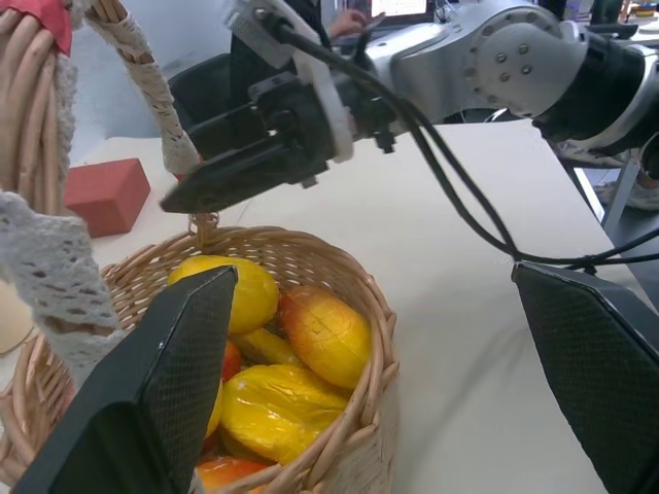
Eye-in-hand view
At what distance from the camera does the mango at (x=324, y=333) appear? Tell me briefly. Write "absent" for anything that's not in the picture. 22.7 cm.
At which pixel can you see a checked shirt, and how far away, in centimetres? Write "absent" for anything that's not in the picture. absent
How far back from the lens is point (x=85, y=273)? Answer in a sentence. The camera is 7.8 cm from point (x=85, y=273).
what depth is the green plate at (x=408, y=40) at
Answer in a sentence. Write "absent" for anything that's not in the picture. absent
